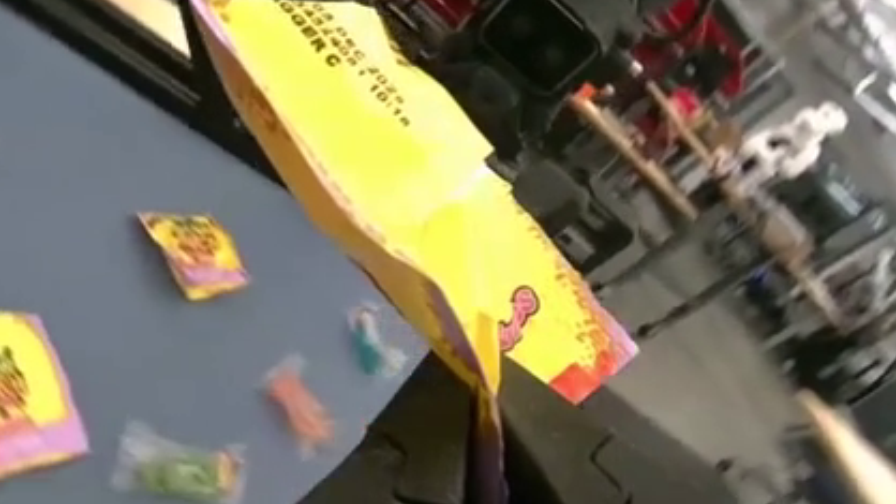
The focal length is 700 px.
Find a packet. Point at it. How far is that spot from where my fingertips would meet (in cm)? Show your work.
Where the fingertips would meet: pixel (468, 368), depth ≈ 10.9 cm
Packet: pixel (163, 468), depth ≈ 38.5 cm
Ahead = object depth - fingertip depth = 38.5 - 10.9 = 27.6 cm
Right of the fingertips ≈ -14.2 cm
Down from the fingertips ≈ 10.3 cm
Distance = √(ahead² + right² + down²) = √(27.6² + (-14.2)² + 10.3²) = 32.7 cm
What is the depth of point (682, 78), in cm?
456.4
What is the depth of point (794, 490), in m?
3.687
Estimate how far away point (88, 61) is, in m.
0.559
